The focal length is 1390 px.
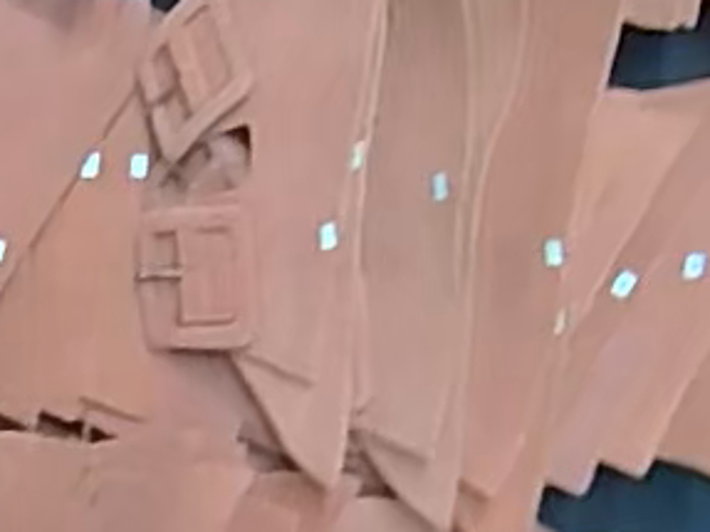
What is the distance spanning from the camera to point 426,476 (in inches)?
16.62

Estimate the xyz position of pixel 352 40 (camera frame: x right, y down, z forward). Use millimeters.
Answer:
(-1, -67, 414)

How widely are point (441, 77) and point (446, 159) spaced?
0.023 metres

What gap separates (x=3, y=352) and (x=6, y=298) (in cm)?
1.8

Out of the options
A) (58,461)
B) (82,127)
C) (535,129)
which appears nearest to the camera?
(535,129)

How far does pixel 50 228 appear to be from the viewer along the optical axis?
0.470 metres

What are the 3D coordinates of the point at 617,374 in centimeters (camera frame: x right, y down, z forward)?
(8.4, 3.5, 45.9)

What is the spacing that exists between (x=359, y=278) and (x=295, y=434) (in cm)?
5.4

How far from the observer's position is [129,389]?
46.7 centimetres

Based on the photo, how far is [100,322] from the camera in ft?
1.540

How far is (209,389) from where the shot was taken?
468 mm

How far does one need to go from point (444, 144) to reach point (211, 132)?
0.097 m

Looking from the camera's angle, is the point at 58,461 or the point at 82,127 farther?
the point at 82,127

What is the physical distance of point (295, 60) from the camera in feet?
1.411

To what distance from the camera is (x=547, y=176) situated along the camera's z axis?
38.5cm

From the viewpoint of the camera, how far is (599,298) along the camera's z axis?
1.510ft

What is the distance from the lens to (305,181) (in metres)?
0.428

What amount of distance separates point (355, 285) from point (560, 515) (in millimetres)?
120

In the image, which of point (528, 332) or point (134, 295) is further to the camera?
point (134, 295)

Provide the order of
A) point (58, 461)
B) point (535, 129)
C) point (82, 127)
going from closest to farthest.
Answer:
point (535, 129) → point (58, 461) → point (82, 127)

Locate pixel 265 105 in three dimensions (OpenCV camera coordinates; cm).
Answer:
(-2.8, -5.1, 44.1)

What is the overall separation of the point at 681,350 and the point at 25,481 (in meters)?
0.213

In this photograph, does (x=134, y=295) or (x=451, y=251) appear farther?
(x=134, y=295)
